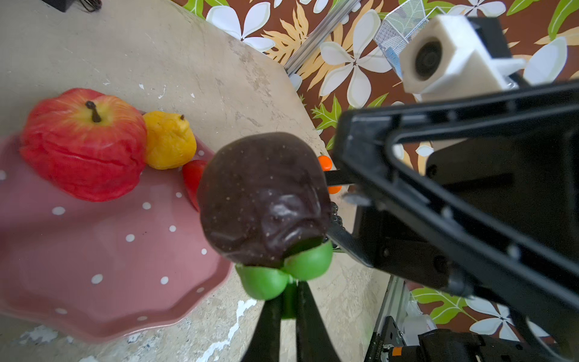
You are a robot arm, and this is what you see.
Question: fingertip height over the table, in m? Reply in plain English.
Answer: The drop is 0.149 m.

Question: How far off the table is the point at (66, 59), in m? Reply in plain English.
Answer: Its height is 0.000 m.

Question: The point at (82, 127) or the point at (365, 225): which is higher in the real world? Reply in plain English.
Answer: It's the point at (365, 225).

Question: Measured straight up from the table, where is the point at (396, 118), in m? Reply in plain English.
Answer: It's 0.222 m up.

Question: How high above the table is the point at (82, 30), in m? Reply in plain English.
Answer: It's 0.000 m up.

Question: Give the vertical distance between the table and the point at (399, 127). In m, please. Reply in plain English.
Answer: It's 0.221 m up.

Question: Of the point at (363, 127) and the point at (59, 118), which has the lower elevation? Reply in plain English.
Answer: The point at (59, 118) is lower.

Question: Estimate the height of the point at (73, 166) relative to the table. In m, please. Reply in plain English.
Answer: Its height is 0.062 m.

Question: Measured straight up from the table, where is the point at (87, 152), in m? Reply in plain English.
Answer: Its height is 0.072 m.

